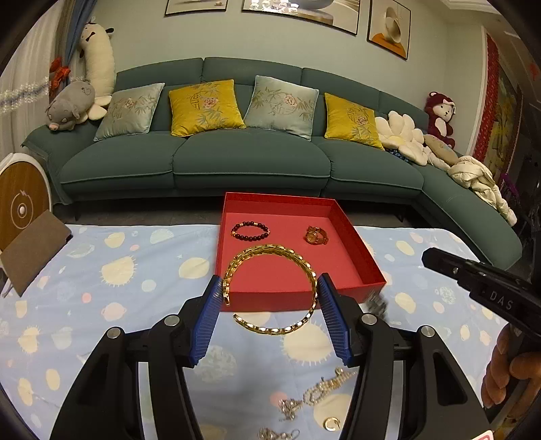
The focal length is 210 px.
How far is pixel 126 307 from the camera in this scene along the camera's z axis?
0.229 metres

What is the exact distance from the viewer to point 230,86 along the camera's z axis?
1.091 m

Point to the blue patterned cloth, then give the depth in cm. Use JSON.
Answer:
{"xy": [135, 278], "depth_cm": 27.2}

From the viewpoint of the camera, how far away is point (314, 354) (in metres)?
0.223

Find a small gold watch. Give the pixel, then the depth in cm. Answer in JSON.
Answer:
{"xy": [317, 235], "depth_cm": 39.0}

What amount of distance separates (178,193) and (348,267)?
80.5cm

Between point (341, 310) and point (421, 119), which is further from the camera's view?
point (421, 119)

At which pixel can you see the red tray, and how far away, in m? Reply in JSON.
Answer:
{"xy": [298, 298], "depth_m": 0.253}

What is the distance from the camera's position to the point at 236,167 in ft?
2.723

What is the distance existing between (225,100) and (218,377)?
50.28 inches

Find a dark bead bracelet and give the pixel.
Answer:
(250, 230)

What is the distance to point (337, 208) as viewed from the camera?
43.5 centimetres

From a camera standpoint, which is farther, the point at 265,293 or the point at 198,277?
the point at 198,277

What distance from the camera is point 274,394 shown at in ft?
0.585

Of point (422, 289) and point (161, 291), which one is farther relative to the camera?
point (422, 289)

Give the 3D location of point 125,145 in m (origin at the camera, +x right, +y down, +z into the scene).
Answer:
(-0.731, -0.412, 0.799)

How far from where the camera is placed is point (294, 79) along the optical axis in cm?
122.7

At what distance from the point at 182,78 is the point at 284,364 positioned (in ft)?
5.217

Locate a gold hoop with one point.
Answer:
(331, 423)

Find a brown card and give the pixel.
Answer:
(32, 250)

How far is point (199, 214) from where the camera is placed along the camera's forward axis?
1.078 meters

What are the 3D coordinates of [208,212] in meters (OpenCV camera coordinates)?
(-0.347, -0.085, 1.107)

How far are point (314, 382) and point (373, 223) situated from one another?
3.932ft
